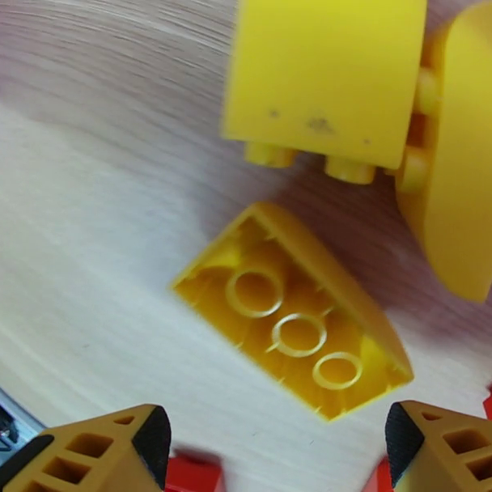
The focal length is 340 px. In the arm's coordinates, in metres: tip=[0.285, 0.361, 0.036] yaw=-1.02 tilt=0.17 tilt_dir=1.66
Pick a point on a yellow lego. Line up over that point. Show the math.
Yellow lego: pixel (265, 284)
Going straight down, the gripper lands at: (292, 362)
Offset right in the image: about -0.005 m
Offset up in the image: about 0.042 m
Image right, in the arm's axes = (cos(yaw), sin(yaw)) = (cos(-1.02), sin(-1.02)) = (0.523, -0.852)
Image up, in the arm's axes = (-sin(yaw), cos(yaw)) = (0.852, 0.523)
Move = offset right * image right + offset up * image up = -0.005 * (0.523, -0.852) + 0.042 * (0.852, 0.523) = (0.033, 0.026) m
New position = tip + move = (0.285, 0.361) + (0.033, 0.026) = (0.318, 0.387) m
Length of the move = sqrt(0.033^2 + 0.026^2) = 0.042 m
Lined up before moving (within 0.02 m)? 0.042 >= 0.02, so no
